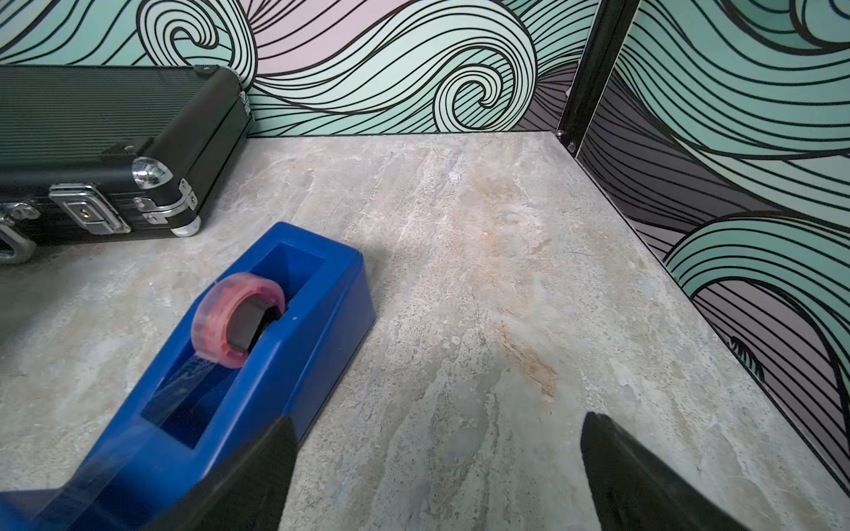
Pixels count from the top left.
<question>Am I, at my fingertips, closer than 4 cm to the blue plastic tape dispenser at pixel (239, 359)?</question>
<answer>no</answer>
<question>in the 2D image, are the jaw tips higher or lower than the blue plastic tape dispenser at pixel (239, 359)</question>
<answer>lower</answer>
